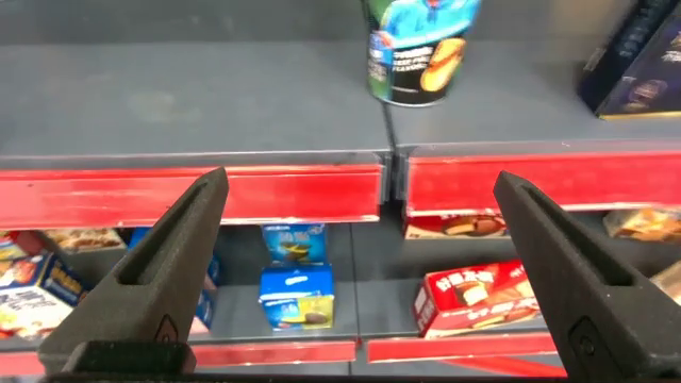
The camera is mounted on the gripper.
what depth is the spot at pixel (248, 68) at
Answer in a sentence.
The image puts the spot at pixel (248, 68) at a depth of 281 mm.
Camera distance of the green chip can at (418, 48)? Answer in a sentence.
The green chip can at (418, 48) is at a depth of 214 mm.
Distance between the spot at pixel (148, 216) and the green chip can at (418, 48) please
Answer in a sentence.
The Euclidean distance from the spot at pixel (148, 216) to the green chip can at (418, 48) measures 208 mm.
